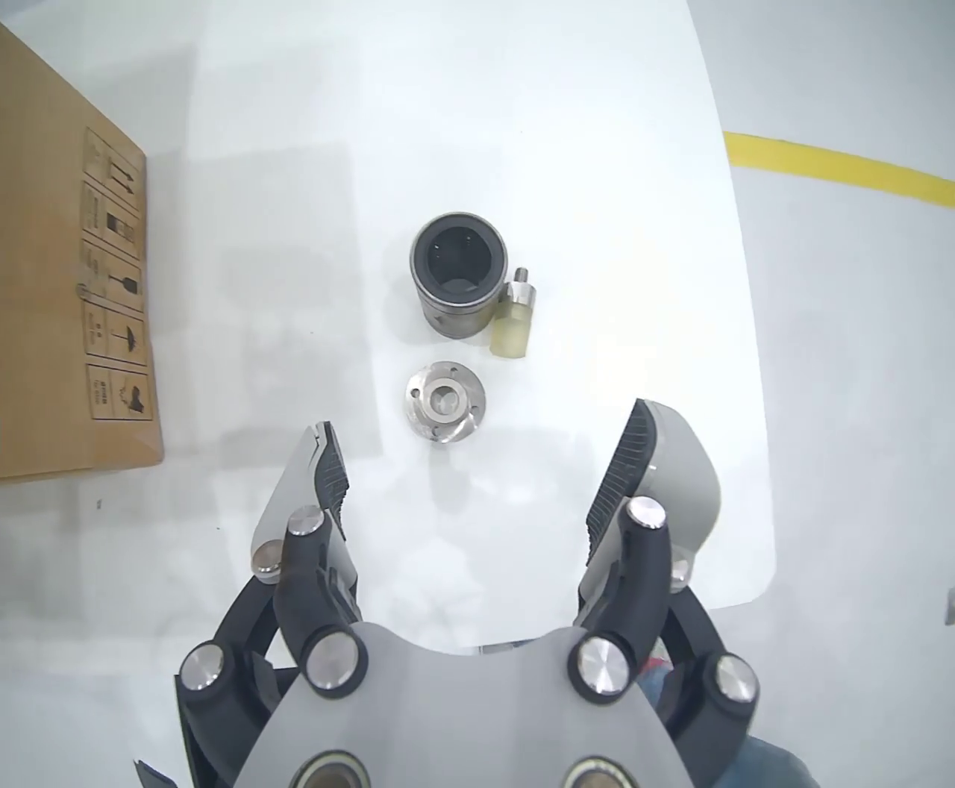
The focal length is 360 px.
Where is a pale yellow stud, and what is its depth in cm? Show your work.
Position in the image: (512, 321)
Endpoints: (505, 357), (521, 267)
Span in the image = √((521 - 505)² + (357 - 267)²) = 91 px
Real span ≈ 6.6 cm
Distance from the camera = focal length × real span / span in the image = 360 × 6.6 / 91 = 26.1 cm
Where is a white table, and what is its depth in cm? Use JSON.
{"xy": [566, 149], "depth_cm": 27.0}
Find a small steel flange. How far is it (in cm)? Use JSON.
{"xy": [445, 401], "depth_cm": 24.3}
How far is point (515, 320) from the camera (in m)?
0.242
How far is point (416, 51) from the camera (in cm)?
26.6
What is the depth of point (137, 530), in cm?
24.7
